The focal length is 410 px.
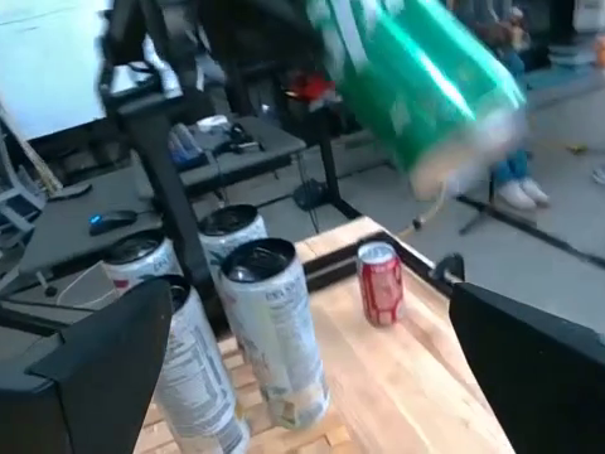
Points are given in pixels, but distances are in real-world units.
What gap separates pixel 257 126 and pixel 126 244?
1.026 m

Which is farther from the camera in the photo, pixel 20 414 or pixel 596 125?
pixel 596 125

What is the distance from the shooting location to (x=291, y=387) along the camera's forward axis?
0.311 meters

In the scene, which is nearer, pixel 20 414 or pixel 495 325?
pixel 20 414

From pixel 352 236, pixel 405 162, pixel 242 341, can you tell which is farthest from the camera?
pixel 352 236

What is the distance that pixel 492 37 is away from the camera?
8.018 feet

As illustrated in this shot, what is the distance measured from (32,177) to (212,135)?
199.3 centimetres

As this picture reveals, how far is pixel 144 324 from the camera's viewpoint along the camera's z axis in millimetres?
85

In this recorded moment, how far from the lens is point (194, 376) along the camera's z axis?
27.1cm

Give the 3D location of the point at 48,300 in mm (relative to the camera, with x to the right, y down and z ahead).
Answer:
(-1587, 460, 2461)

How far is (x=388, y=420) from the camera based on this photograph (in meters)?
0.519

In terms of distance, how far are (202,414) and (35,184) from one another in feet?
9.234

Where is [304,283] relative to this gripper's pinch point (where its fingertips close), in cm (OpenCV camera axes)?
(-0.4, 2.2, 18.5)

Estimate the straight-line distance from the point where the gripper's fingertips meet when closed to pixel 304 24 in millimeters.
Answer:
160

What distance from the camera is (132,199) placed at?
1.195 metres

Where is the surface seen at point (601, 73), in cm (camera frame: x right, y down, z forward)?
(305.1, -156.5, 428.2)

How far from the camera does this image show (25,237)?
2.607 meters

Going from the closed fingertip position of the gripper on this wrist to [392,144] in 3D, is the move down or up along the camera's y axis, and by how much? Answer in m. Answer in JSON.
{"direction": "up", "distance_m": 0.056}

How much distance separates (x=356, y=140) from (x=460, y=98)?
13.125 ft

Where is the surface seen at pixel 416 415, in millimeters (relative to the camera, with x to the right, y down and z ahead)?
(142, 236, 517)

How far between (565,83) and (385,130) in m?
4.896

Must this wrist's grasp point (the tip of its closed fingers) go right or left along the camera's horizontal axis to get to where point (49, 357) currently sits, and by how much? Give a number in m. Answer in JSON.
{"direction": "left", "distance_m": 0.045}

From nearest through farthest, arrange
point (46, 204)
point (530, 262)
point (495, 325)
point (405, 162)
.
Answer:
1. point (495, 325)
2. point (405, 162)
3. point (46, 204)
4. point (530, 262)

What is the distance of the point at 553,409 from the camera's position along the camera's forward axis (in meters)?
0.075

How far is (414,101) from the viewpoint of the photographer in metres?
0.177

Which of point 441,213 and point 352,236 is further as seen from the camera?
point 441,213

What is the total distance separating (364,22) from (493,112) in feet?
0.235
